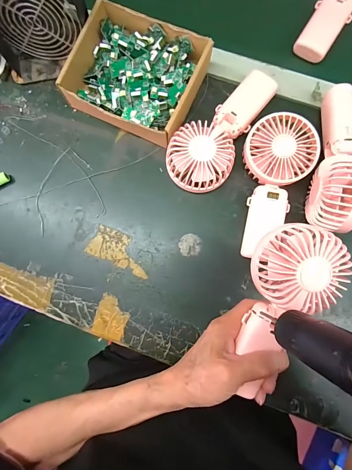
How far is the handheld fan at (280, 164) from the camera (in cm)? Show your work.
Opposite edges: (312, 124), (240, 252)
True span ~ 19.2 cm
Span in pixels = sqrt((312 - 240)**2 + (252 - 124)**2) = 147 px
Focal length ~ 270 px
Depth = focal length * true span / span in pixels = 270 * 19.2 / 147 = 35.3 cm
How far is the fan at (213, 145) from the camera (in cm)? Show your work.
Opposite edges: (255, 69), (187, 191)
True span ~ 18.7 cm
Span in pixels = sqrt((255 - 187)**2 + (191 - 69)**2) = 140 px
Depth = focal length * true span / span in pixels = 270 * 18.7 / 140 = 36.1 cm
